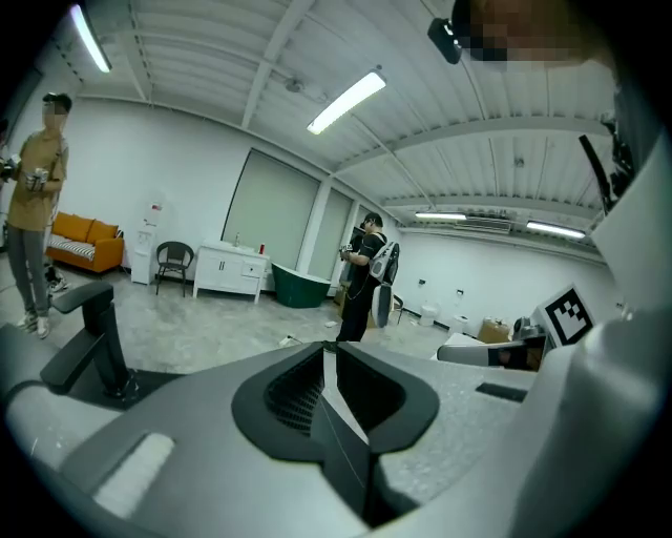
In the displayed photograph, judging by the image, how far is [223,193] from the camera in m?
2.219

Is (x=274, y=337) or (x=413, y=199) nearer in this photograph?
(x=274, y=337)

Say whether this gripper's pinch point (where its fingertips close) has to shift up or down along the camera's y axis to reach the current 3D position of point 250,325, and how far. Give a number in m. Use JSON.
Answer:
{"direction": "down", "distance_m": 0.673}

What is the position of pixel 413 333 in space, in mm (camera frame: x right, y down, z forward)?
(1686, 1433, 3040)

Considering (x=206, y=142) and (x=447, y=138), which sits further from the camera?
(x=206, y=142)

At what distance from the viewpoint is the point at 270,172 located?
266.6 cm

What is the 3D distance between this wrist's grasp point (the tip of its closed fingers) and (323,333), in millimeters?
2222

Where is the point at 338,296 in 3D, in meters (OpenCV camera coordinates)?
(0.103, 0.714, 3.703)

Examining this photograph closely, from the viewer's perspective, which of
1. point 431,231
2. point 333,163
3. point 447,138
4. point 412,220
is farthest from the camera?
point 412,220

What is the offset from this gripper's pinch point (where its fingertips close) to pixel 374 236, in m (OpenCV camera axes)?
(0.401, -0.358, 1.464)

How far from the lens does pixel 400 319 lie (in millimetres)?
3766

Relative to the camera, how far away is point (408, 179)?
2.789 metres

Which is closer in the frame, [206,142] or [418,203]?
[206,142]

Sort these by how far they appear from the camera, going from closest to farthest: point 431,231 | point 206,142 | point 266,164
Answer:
point 206,142 < point 266,164 < point 431,231

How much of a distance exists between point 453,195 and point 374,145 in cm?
197.4

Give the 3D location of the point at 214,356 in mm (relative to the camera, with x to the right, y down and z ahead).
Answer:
(-1023, 773, 1060)

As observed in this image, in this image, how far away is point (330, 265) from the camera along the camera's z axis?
12.946 ft

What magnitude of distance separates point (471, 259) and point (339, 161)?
4164mm

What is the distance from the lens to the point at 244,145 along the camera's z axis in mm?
2181

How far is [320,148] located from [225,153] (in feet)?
5.636

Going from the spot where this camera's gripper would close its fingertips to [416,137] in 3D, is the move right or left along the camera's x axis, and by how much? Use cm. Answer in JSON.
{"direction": "right", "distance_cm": 109.7}

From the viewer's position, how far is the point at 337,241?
154.88 inches

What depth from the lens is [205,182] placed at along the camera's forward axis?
1.985m

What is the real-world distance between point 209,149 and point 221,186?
69.2cm

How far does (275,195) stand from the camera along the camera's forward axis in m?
2.837

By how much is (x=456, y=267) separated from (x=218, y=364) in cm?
526.3

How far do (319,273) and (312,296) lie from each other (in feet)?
3.073
